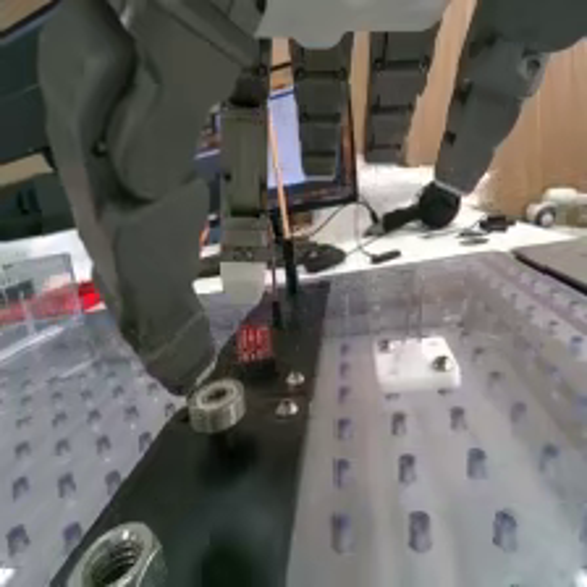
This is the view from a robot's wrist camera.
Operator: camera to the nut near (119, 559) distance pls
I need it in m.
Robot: Roughly 0.09 metres.
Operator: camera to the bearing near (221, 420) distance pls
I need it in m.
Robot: Roughly 0.14 metres.
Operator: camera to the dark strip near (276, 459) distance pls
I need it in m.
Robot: Roughly 0.14 metres.
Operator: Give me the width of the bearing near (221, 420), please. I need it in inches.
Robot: Roughly 1 inch.
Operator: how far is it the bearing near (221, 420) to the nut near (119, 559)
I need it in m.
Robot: About 0.05 metres apart.
